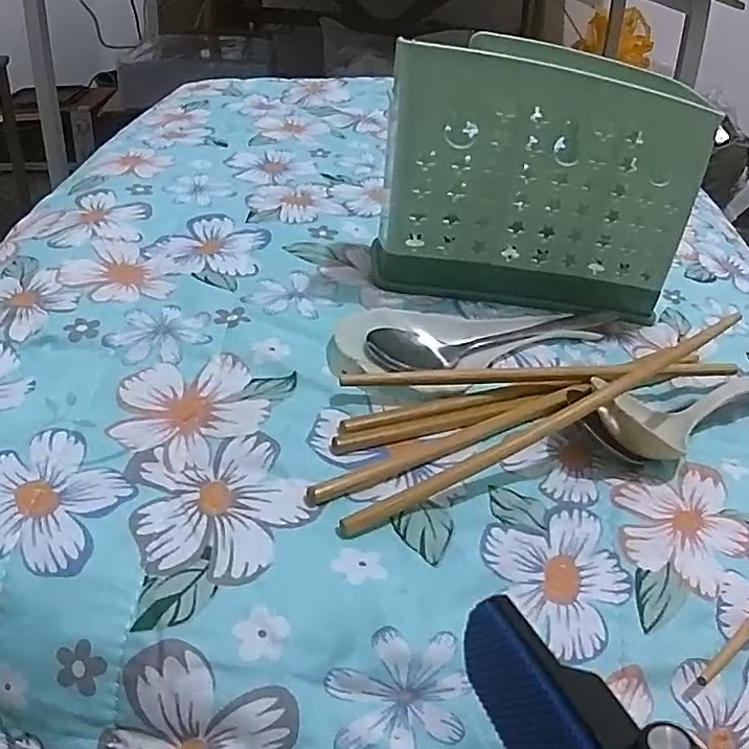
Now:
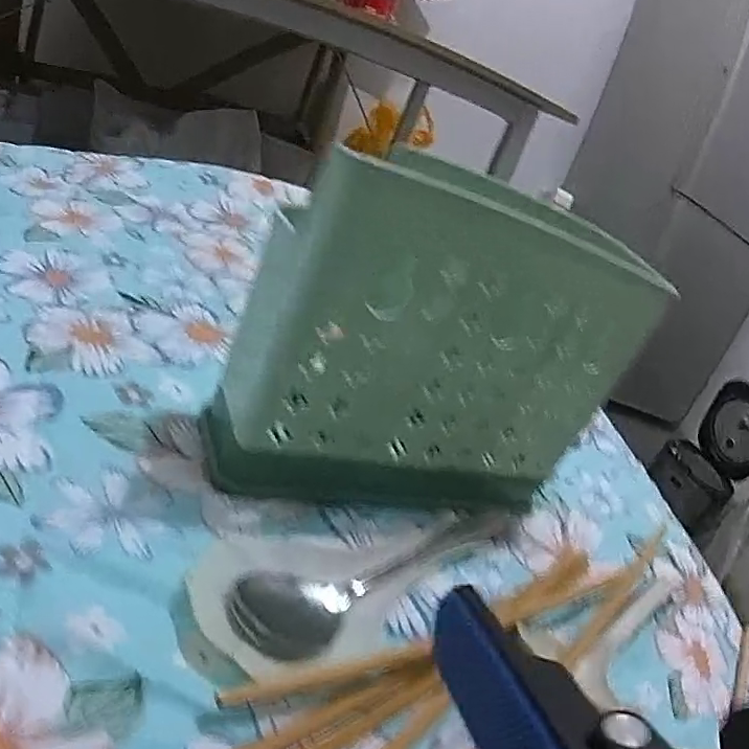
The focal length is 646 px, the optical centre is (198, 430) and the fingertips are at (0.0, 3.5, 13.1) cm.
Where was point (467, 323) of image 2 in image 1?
[530, 148]
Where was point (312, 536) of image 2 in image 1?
[442, 314]
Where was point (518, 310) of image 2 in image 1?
[574, 137]
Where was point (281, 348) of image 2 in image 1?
[397, 179]
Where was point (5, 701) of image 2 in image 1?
[208, 384]
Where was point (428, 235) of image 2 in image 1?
[479, 86]
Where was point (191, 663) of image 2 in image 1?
[334, 373]
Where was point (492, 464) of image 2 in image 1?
[597, 271]
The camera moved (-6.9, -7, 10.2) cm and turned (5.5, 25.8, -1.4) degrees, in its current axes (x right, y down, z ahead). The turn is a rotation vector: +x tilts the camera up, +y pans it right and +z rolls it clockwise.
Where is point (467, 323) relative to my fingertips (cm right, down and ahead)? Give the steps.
In image 1: (530, 148)
Lens distortion: too large to triangulate
Depth: about 23.3 cm
Right of the camera: about 10.4 cm
Down from the camera: about -4.1 cm
Offset = (right, down, depth) - fingertips = (10.4, -4.1, 23.3) - (0.0, 3.5, 13.1) = (10.4, -7.6, 10.2) cm
If I closed now, would that point be between the fingertips? no
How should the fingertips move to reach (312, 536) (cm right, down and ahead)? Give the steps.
In image 1: (442, 314)
Lens distortion: too large to triangulate
Depth: about 25.1 cm
Right of the camera = (x - centre x) * depth / focal length = (312 - 198) * 25.1 / 646 = 4.4 cm
Down from the camera = (y - centre y) * depth / focal length = (536 - 430) * 25.1 / 646 = 4.1 cm
Offset = (right, down, depth) - fingertips = (4.4, 4.1, 25.1) - (0.0, 3.5, 13.1) = (4.4, 0.6, 12.0) cm
If I closed now, would that point be between the fingertips? no
